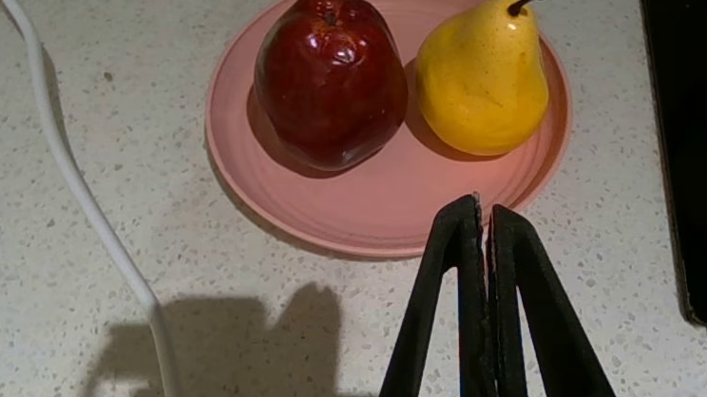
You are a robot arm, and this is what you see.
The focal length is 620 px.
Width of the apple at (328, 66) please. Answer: 2.7 inches.
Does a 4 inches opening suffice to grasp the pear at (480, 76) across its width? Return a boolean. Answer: True
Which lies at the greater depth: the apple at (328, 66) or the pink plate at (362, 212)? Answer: The pink plate.
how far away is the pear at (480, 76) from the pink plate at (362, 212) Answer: 3.6 inches.
